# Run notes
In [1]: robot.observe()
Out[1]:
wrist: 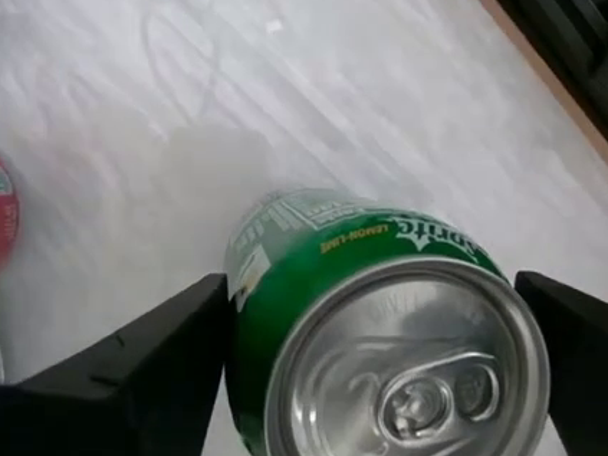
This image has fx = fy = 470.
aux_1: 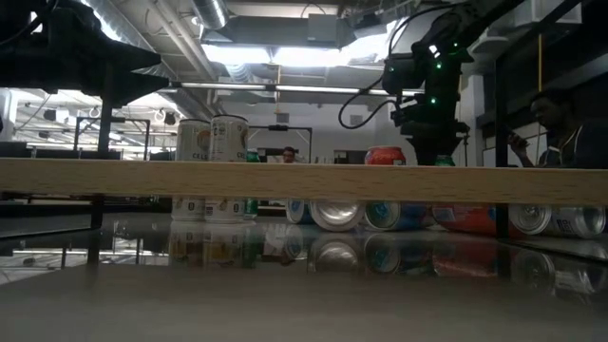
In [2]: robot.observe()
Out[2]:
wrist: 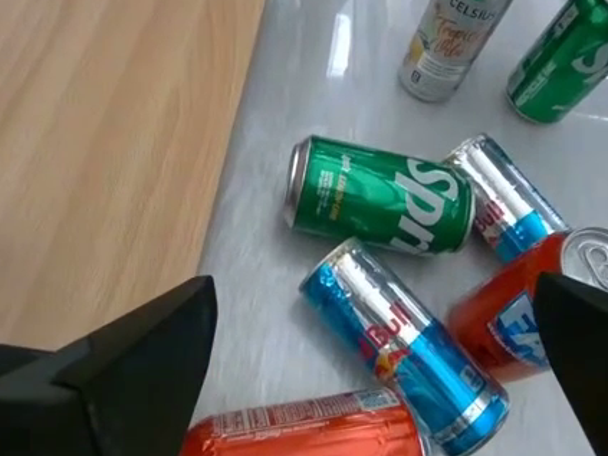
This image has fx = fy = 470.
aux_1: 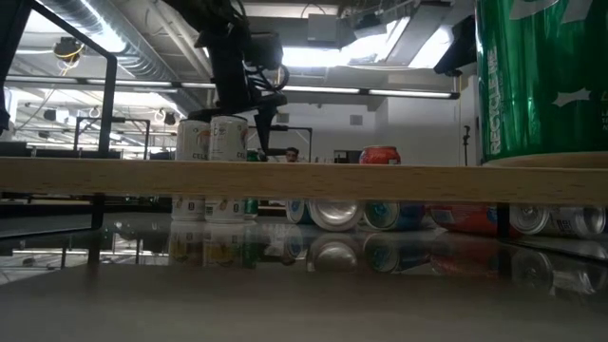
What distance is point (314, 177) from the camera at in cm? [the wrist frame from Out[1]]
19.9 cm
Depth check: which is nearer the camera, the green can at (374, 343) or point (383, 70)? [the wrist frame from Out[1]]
the green can at (374, 343)
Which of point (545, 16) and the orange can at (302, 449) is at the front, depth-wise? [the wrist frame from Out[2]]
the orange can at (302, 449)
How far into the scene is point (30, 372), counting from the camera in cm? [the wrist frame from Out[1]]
19.3 cm
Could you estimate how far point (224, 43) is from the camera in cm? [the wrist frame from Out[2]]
35.1 cm
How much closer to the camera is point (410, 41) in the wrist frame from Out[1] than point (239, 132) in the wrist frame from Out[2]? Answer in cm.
17.3 cm
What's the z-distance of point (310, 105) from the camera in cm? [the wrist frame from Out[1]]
19.6 cm
